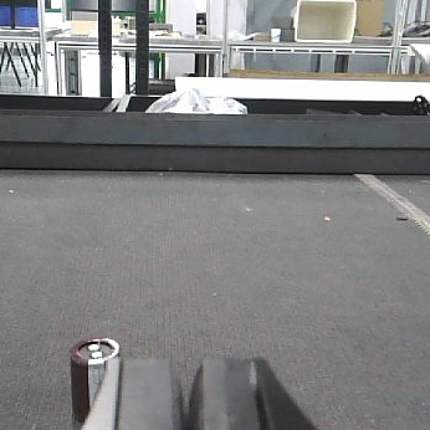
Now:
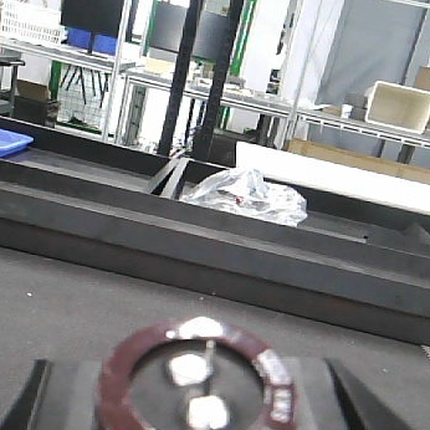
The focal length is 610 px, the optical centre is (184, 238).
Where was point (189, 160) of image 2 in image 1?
[131, 96]
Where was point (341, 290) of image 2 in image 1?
[277, 140]
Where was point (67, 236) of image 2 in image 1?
[32, 145]
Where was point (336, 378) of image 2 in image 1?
on the gripper
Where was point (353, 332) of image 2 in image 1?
[295, 174]
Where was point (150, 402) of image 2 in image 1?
out of view
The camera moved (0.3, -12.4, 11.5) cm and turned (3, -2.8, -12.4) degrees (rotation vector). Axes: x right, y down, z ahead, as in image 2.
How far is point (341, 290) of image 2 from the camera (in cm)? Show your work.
Same point in image 1: (277, 140)
Lens distortion: small
Corrected for the turn = (277, 140) rotated by (-3, 2.8, 12.4) degrees = (322, 197)
Disparity in y = 197 - 290 = -93 px
Pixels from centre = 197 - 238 = -41 px
Depth = (focal length * move down - pixels from centre * move ahead) / disparity = (610 * (-12.4) - (-41) * 11.5) / (-93) = (-7564 - (-471.5)) / (-93) = -7092.5 / (-93) = 76.3 cm
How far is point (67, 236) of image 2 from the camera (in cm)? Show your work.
Same point in image 1: (32, 145)
Lens distortion: small
Corrected for the turn = (32, 145) rotated by (-3, 2.8, 12.4) degrees = (84, 151)
Disparity in y = 151 - 236 = -85 px
Pixels from centre = 151 - 238 = -87 px
Depth = (focal length * move down - pixels from centre * move ahead) / disparity = (610 * (-12.4) - (-87) * 11.5) / (-85) = (-7564 - (-1000.5)) / (-85) = -6563.5 / (-85) = 77.2 cm
